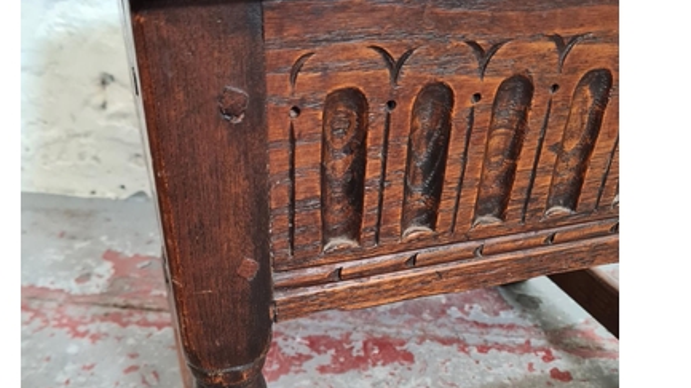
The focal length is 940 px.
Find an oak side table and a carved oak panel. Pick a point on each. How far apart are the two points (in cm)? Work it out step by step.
Oak side table: pixel (361, 144), depth ≈ 50.3 cm
Carved oak panel: pixel (439, 115), depth ≈ 51.1 cm
Difference across the image ≈ 4.6 cm
Depth difference = 51.1 − 50.3 = 0.8 cm
Total distance = √(difference across the image² + depth difference²) = √(4.6² + 0.8²) = 4.7 cm
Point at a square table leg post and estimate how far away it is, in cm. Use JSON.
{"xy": [216, 243], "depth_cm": 49.0}
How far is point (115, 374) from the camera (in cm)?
81.6
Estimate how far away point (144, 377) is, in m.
0.813
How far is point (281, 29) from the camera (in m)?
0.449
